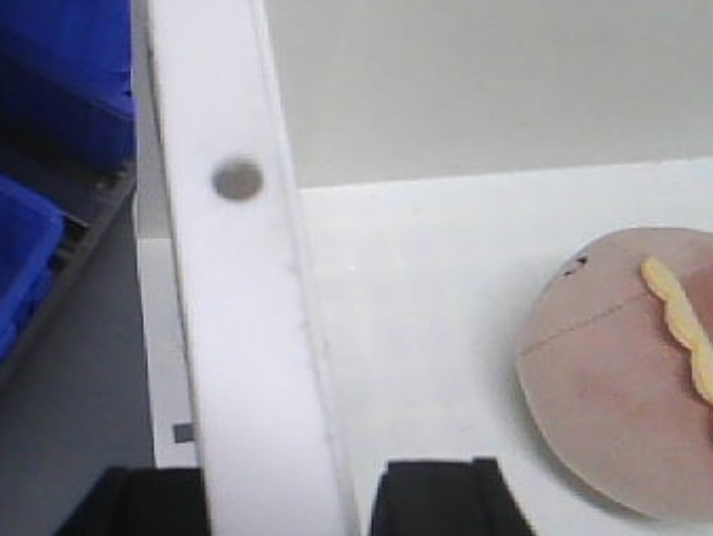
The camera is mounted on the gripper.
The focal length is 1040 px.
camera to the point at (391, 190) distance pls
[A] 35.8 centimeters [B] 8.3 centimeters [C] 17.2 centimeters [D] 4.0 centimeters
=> A
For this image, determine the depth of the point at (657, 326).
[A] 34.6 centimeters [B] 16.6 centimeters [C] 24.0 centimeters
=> A
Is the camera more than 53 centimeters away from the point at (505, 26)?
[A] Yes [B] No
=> B
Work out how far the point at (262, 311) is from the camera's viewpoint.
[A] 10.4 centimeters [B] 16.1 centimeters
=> A
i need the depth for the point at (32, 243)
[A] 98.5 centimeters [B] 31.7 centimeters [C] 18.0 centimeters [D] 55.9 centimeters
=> A
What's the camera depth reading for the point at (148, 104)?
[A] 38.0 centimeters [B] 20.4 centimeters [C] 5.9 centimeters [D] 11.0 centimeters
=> B
